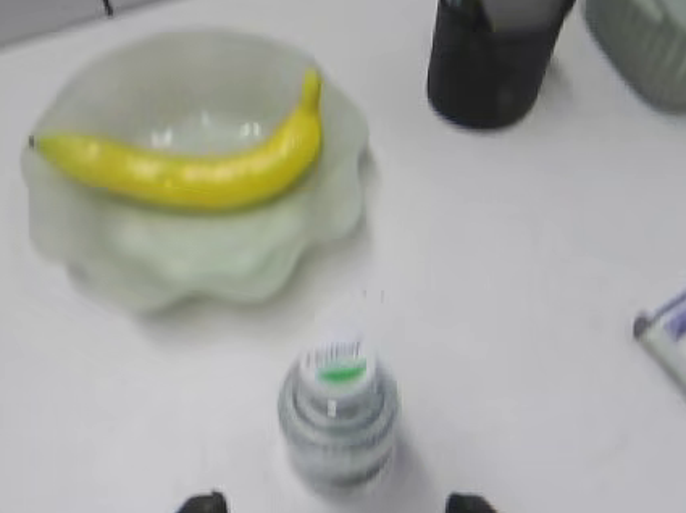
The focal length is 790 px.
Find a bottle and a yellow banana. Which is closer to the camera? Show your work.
Bottle: at (338, 396), depth: about 30.7 cm
Yellow banana: at (215, 183), depth: about 50.0 cm
Comparison: 30.7 < 50.0
Answer: bottle
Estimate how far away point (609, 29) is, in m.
0.550
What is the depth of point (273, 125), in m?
0.543
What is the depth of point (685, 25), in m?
0.464
